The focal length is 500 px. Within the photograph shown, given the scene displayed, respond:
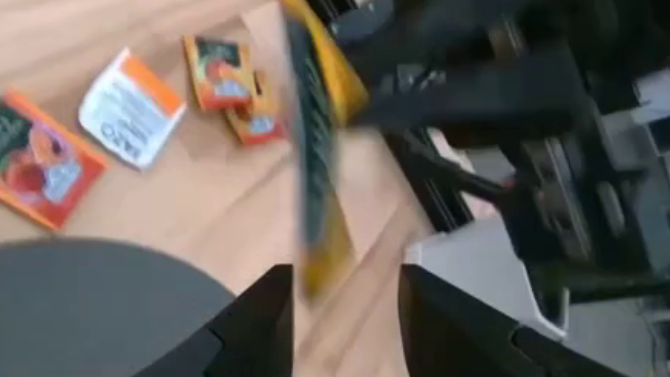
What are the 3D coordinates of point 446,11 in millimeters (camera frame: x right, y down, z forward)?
(32, -51, 148)

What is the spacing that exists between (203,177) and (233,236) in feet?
0.182

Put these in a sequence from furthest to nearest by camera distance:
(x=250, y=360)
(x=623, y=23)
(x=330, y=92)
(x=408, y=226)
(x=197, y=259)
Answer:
1. (x=408, y=226)
2. (x=197, y=259)
3. (x=623, y=23)
4. (x=330, y=92)
5. (x=250, y=360)

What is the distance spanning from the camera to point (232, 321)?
0.076 metres

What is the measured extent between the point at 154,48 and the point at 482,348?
398 mm

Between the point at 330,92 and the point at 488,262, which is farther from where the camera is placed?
the point at 488,262

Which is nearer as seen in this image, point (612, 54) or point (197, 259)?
point (612, 54)

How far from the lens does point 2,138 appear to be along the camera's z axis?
29.0 centimetres

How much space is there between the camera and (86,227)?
1.042ft

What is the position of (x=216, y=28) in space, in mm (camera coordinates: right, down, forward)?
(-111, -150, 462)

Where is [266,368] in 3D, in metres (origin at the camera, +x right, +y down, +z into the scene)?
(-0.010, 0.026, 0.070)

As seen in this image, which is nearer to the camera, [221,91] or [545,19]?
[545,19]

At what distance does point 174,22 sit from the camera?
42.5 centimetres

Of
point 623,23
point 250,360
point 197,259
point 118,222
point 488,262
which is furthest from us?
point 488,262

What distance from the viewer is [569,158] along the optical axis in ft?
0.582

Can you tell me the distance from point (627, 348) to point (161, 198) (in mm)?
4436

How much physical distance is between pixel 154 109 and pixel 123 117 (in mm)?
28

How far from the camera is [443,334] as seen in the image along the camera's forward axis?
0.079 meters

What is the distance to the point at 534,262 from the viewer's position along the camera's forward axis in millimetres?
207

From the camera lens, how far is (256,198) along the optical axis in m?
0.441

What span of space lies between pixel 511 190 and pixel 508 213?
10 millimetres

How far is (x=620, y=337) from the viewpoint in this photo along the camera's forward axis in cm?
383.3

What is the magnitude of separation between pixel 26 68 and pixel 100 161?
7.6 centimetres
